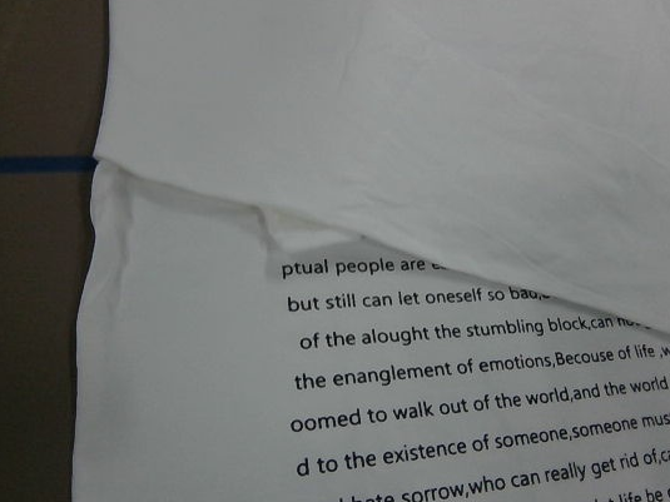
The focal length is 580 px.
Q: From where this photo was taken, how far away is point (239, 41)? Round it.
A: 15 in
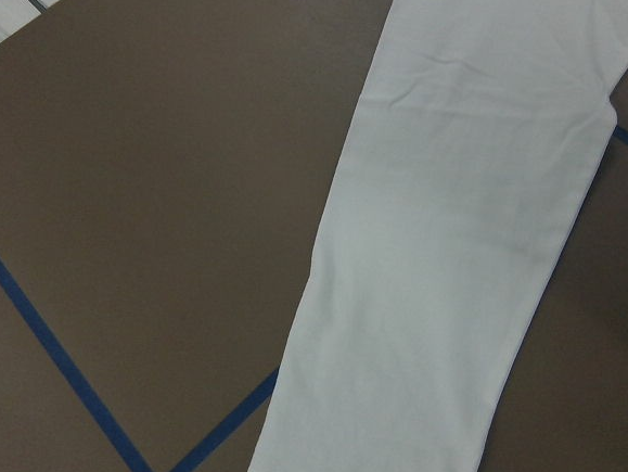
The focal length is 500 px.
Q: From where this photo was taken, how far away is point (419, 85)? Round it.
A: 16 in
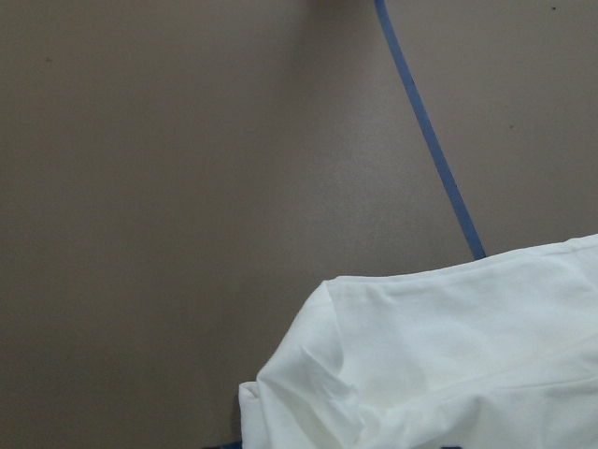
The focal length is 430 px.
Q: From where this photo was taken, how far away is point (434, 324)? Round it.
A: 11 in
